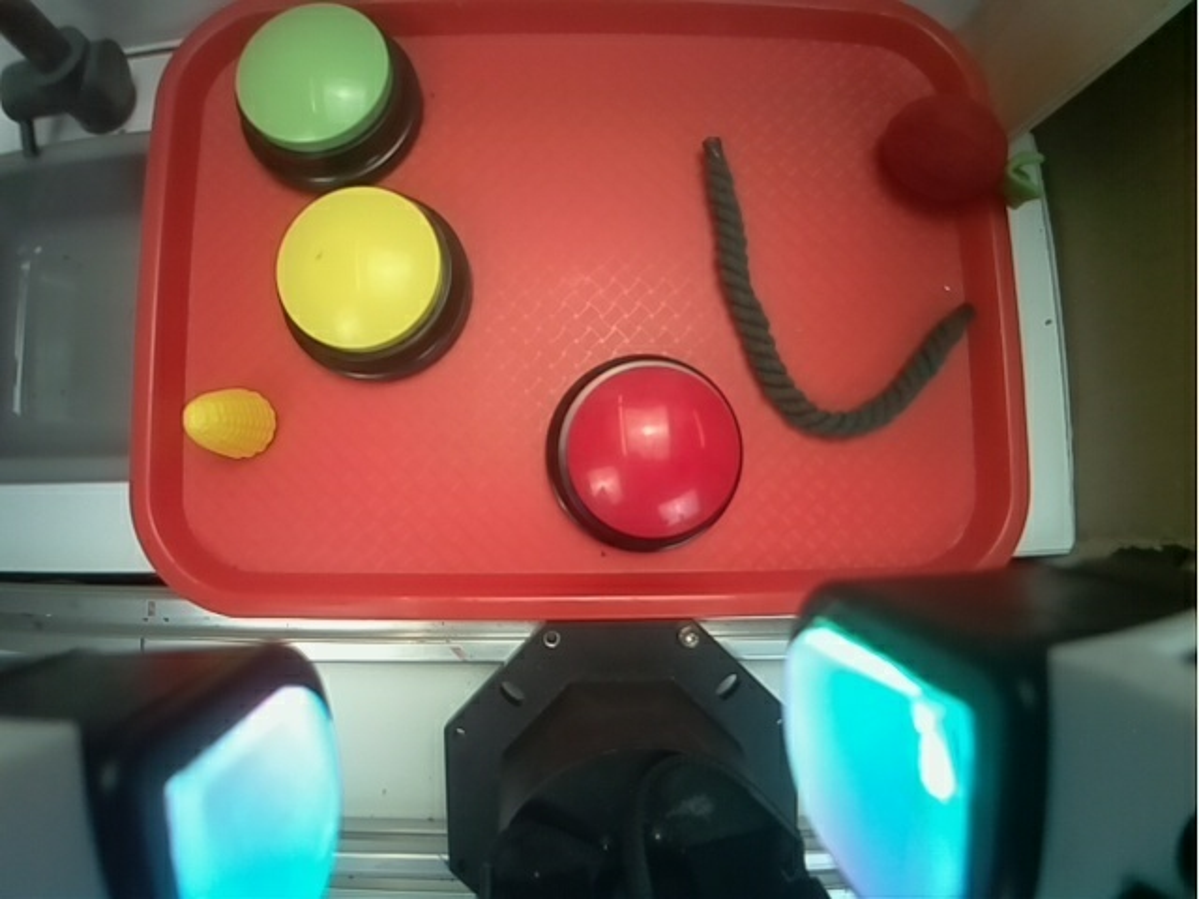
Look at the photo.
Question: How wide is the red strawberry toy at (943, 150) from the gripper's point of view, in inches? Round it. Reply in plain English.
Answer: The red strawberry toy at (943, 150) measures 2 in across.

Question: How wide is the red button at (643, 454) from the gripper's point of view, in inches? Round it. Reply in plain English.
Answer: The red button at (643, 454) measures 3 in across.

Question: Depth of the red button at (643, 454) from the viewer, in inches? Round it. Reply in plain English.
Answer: The red button at (643, 454) sits 10 in from the camera.

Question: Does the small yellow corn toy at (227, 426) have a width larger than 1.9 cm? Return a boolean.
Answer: True

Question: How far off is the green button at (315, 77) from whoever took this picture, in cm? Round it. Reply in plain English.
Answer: Looking through the camera, the green button at (315, 77) is about 26 cm away.

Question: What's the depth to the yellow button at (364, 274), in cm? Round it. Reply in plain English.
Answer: The z-distance from the camera to the yellow button at (364, 274) is 25 cm.

